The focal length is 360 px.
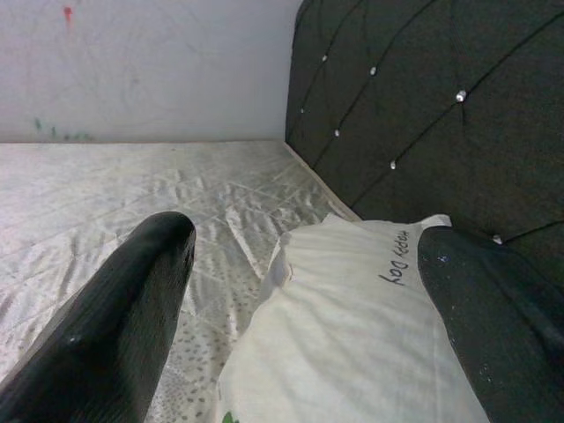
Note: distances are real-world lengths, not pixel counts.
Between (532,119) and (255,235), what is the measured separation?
552mm

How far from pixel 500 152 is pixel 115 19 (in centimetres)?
111.8

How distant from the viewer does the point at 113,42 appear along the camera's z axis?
1.112 metres

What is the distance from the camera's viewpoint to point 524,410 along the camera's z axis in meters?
0.065

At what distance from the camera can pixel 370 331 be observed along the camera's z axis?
0.376 m

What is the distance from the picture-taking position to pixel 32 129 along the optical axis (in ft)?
3.809

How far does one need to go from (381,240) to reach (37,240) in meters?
0.670

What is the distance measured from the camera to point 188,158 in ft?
3.821

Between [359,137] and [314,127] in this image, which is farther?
[314,127]

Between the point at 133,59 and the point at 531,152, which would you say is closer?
the point at 531,152

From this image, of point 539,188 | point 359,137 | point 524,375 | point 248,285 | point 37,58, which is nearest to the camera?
point 524,375

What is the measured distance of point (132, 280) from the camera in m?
0.069

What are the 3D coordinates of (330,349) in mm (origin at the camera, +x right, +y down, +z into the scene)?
(45, 137, 359)

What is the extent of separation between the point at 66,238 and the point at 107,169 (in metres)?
0.354

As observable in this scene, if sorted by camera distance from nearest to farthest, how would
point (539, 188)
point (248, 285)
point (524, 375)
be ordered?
point (524, 375), point (539, 188), point (248, 285)

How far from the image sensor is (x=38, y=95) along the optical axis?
112.3cm

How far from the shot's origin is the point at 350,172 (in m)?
0.945

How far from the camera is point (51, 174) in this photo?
3.229 ft

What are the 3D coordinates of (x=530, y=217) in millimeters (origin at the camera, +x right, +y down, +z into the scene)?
(343, 7, 500)

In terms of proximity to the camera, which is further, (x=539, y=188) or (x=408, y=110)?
(x=408, y=110)

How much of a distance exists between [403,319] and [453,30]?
50.1 centimetres

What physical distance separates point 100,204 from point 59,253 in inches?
8.04

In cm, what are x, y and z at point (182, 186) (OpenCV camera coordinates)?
(-28.1, -7.1, 99.5)
